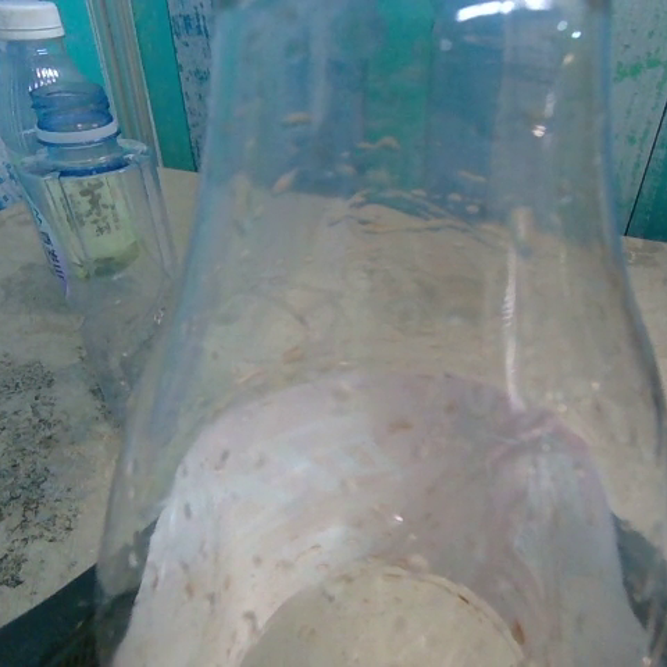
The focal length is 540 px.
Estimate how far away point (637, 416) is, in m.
0.340
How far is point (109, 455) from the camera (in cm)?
30.0
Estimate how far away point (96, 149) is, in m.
0.228
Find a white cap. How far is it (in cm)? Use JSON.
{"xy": [21, 24], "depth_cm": 30.9}
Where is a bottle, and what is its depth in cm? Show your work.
Pixel: (92, 181)
Endpoints: (53, 84), (151, 341)
Apparent span = √((151 - 53)² + (341 - 84)²) = 275 px
Actual span ≈ 12.3 cm
Depth = focal length × actual span / apparent span = 540 × 12.3 / 275 = 24.2 cm
